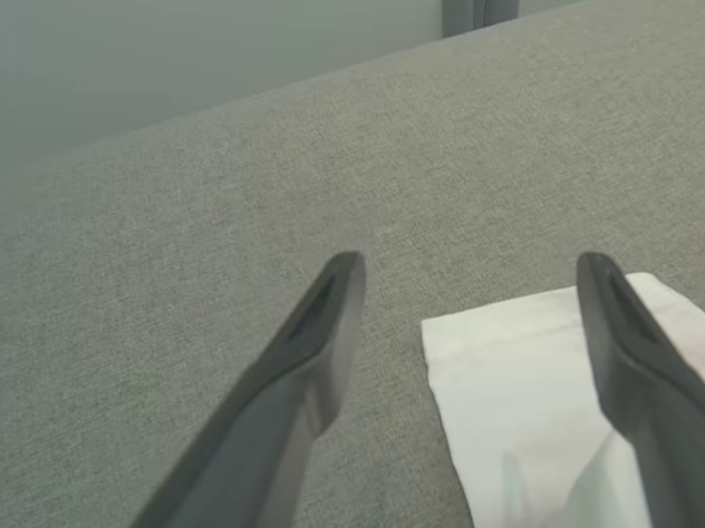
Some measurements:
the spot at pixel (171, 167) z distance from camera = 31 centimeters
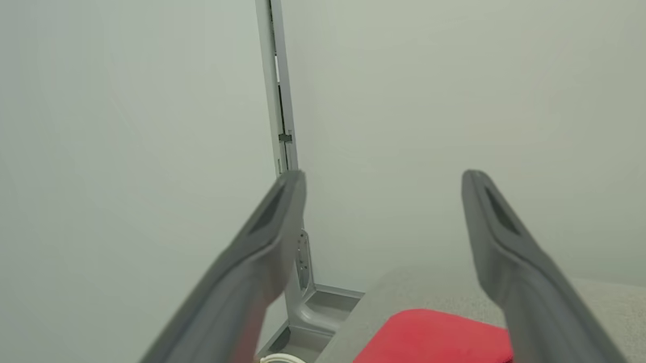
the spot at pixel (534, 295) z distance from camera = 7 centimeters
